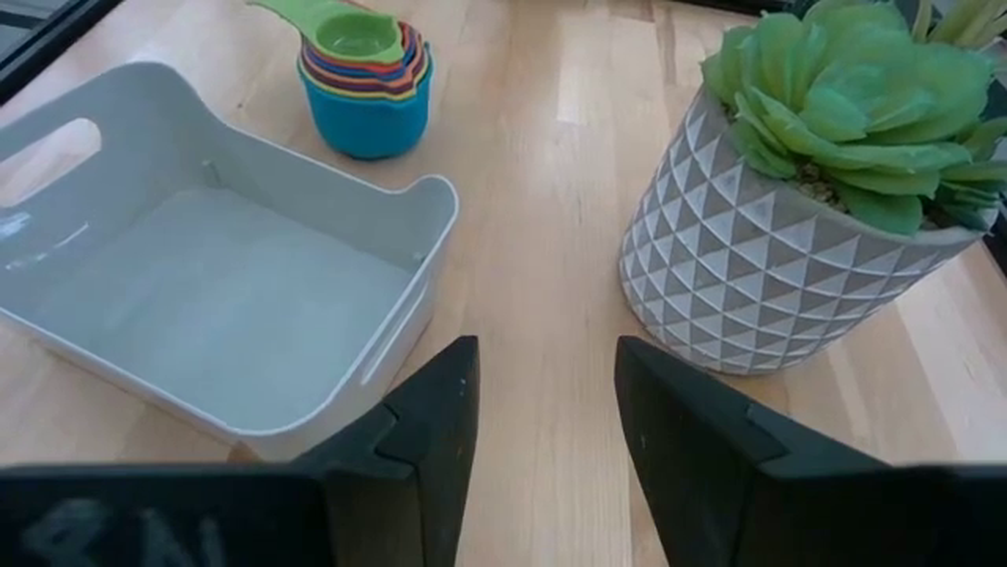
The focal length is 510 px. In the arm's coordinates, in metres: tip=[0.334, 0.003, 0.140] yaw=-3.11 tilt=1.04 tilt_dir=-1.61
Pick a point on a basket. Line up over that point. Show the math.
Basket: at (206, 300)
Spot straight below the gripper: (488, 527)
Gap right in the image: about -0.153 m
Gap up in the image: about 0.106 m
Image right, in the arm's axes = (cos(yaw), sin(yaw)) = (cos(-3.11), sin(-3.11)) = (-1.000, -0.032)
Image up, in the arm's axes = (-sin(yaw), cos(yaw)) = (0.032, -1.000)
Move = gap right * image right + gap up * image up = -0.153 * (-1.000, -0.032) + 0.106 * (0.032, -1.000) = (0.156, -0.101) m
Target = tip + move = (0.334, 0.003) + (0.156, -0.101) = (0.490, -0.098) m
Distance to move = sqrt(0.156^2 + (-0.101)^2) = 0.186 m
Lined up to begin with (within 0.02 m)? 0.186 >= 0.02, so no
